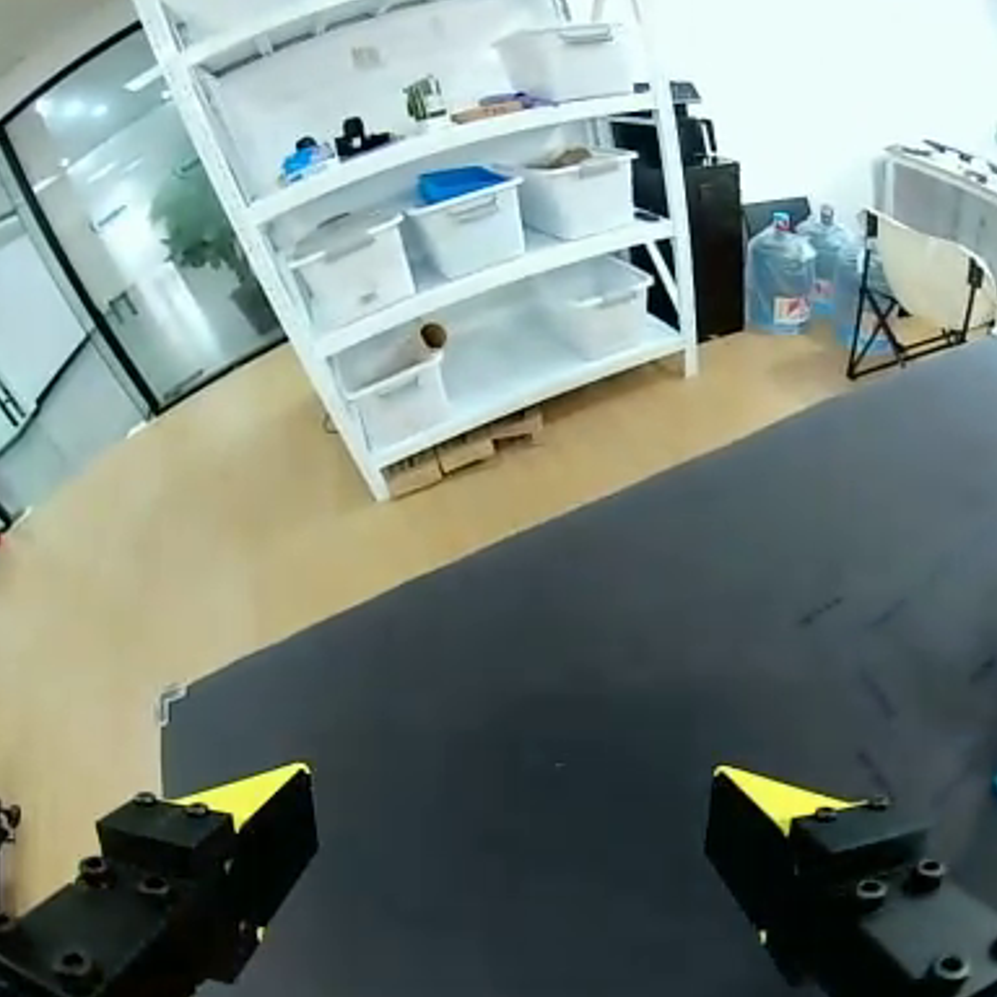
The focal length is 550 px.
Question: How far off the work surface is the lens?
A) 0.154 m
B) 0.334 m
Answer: B)

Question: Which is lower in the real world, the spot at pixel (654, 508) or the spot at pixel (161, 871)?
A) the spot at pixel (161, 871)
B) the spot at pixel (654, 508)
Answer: B)

